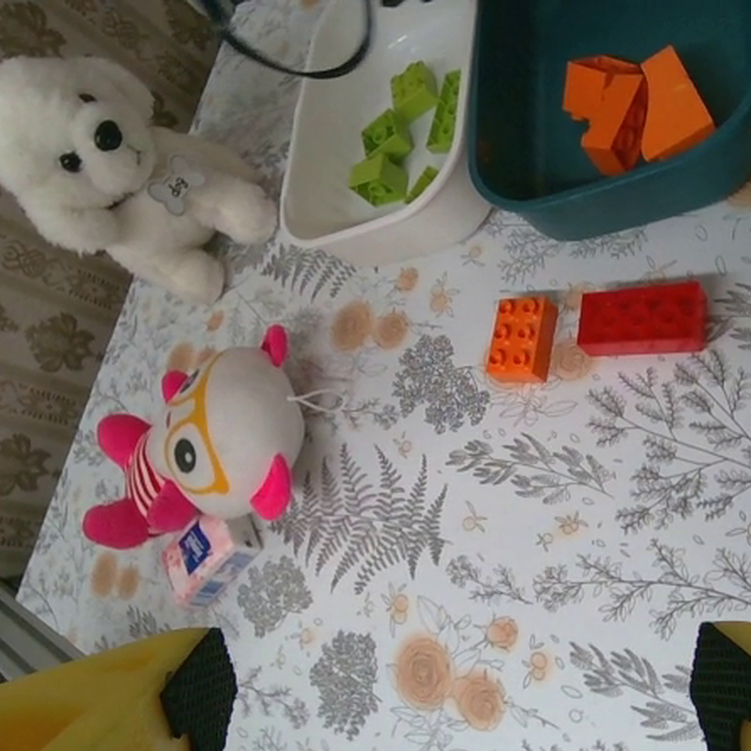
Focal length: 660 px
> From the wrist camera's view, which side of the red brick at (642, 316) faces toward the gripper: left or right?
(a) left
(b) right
(a)
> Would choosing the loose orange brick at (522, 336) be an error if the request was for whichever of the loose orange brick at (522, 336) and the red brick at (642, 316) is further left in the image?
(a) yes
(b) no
(b)
